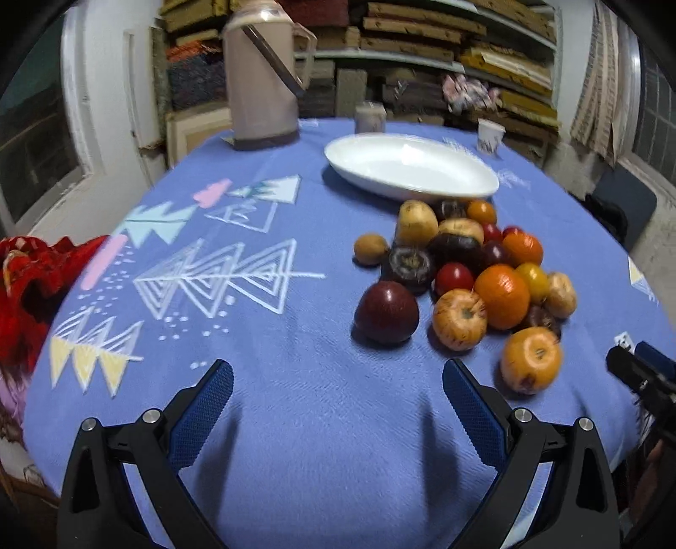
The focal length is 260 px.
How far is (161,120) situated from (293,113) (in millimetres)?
1320

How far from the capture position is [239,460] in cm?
11.0

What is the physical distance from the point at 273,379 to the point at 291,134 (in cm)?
52.1

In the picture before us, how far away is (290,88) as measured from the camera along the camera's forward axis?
399 mm

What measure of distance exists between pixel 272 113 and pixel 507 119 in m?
1.436

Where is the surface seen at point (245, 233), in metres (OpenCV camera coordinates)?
(-0.098, -0.057, 0.256)

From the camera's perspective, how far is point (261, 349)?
16.2 cm

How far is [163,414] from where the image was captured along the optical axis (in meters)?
0.063

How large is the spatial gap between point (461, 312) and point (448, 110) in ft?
5.079

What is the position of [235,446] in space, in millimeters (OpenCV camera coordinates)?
(-57, 88, 116)

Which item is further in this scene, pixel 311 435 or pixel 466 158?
pixel 466 158

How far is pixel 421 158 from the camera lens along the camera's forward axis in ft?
1.335

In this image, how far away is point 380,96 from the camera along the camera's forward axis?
121.0 cm

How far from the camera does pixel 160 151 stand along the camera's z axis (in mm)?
1164

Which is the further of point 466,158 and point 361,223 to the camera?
point 466,158

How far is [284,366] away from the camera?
154 millimetres

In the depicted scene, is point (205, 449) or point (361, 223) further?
point (361, 223)

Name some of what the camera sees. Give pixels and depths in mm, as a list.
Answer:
- dark red plum (387,311): 147 mm
- orange fruit (531,365): 118 mm
- thermos (262,80): 370 mm
- empty white dish (412,167): 380 mm
- blue cloth (296,401): 138 mm
